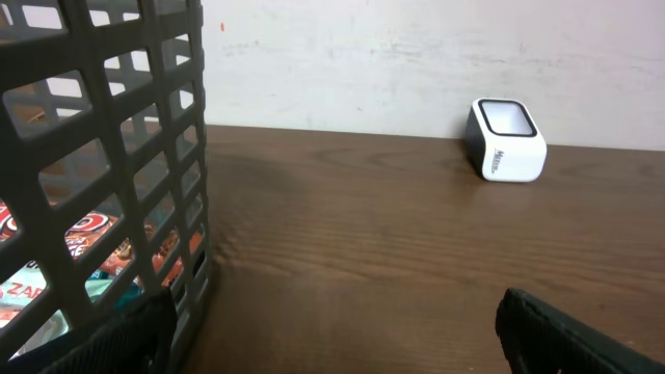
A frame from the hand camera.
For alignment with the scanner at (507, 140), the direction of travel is right.
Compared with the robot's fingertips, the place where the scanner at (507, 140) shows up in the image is higher.
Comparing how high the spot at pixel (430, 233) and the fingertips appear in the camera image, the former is higher.
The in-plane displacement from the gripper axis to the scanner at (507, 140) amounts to 0.23 m right and 0.07 m down.
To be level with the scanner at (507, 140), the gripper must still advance 0.36 m.
